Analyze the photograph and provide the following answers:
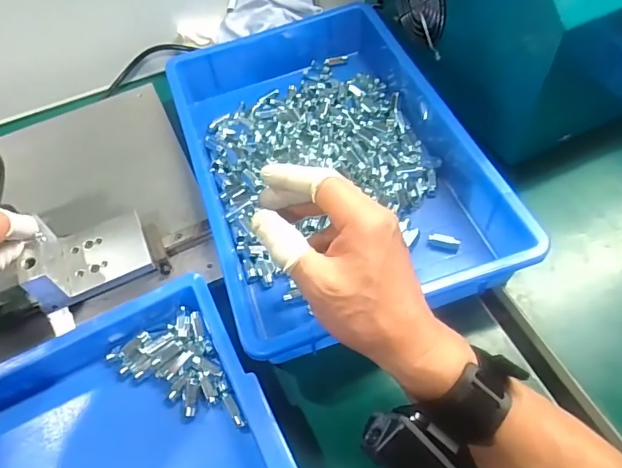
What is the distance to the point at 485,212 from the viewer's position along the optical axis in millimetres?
431

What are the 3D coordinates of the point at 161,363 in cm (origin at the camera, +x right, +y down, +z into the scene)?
(-12.0, 10.4, 39.0)

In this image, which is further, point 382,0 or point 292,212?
point 382,0

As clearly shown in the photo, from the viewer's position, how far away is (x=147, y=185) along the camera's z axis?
483 millimetres

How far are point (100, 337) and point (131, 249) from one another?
7.8 cm

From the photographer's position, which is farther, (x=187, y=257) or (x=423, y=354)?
(x=187, y=257)

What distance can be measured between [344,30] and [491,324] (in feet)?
1.223

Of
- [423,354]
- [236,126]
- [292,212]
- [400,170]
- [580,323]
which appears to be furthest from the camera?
[236,126]

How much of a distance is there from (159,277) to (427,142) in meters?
0.295

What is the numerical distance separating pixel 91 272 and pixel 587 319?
0.406m

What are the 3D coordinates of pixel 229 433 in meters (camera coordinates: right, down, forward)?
(-0.062, 0.151, 0.370)

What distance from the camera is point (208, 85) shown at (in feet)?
1.871

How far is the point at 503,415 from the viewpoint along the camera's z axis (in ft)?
0.952

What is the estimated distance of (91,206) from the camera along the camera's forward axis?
48.0cm

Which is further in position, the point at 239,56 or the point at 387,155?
the point at 239,56

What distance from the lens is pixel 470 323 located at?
41.4cm

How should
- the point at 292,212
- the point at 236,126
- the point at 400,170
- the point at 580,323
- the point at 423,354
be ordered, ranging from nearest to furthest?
the point at 423,354 < the point at 292,212 < the point at 580,323 < the point at 400,170 < the point at 236,126

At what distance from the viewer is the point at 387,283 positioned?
294mm

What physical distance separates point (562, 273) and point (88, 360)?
0.412 meters

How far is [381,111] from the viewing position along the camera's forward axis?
522 millimetres

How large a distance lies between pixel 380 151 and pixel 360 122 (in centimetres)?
3.8

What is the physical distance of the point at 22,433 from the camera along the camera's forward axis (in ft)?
1.252

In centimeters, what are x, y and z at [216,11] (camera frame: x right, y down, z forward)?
(-11.4, -27.0, 58.3)
